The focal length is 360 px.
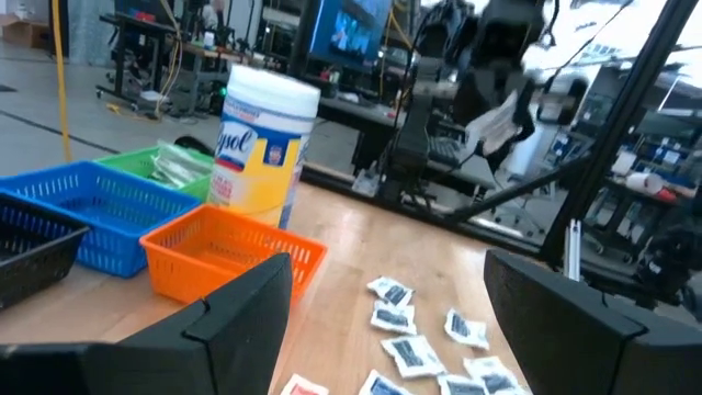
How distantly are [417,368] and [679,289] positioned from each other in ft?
2.38

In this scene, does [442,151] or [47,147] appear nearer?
[442,151]

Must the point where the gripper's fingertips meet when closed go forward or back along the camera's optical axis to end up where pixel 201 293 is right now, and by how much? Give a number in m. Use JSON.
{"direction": "forward", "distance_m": 0.205}

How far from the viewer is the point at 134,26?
356.7 cm

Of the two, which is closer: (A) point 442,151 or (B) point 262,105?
(B) point 262,105

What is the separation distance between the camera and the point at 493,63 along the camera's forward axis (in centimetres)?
37.8

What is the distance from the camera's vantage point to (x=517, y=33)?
35.8 cm

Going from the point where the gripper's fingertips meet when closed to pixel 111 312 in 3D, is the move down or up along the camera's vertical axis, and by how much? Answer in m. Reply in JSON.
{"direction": "down", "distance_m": 0.073}

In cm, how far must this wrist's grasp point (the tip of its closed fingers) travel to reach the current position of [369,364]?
25.4

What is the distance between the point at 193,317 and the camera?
6.6cm

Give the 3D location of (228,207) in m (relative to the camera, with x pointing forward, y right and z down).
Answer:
(0.406, -0.144, 0.008)

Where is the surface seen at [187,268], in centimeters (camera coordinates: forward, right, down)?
(30.3, -14.3, 5.7)

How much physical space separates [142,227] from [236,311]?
0.42 meters

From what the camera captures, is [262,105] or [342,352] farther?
[262,105]

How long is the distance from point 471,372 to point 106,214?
1.470 ft

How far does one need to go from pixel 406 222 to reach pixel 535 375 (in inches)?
25.29

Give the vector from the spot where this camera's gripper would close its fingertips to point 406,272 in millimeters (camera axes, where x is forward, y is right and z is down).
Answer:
(408, 66, 85)

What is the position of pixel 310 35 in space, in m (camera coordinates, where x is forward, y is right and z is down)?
(1.083, -0.132, -0.507)

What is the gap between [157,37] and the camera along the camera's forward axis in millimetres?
3619

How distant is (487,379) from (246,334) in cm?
35.2

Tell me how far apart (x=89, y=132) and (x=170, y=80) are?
1.27 m

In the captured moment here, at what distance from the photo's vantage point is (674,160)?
12.950 feet

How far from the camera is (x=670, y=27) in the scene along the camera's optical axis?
604 millimetres

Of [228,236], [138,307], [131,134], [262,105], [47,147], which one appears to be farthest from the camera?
[131,134]

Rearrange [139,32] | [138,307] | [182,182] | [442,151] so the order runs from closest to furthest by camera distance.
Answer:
1. [138,307]
2. [182,182]
3. [442,151]
4. [139,32]

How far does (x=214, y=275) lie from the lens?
29.9 cm

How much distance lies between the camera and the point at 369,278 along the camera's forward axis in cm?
47.3
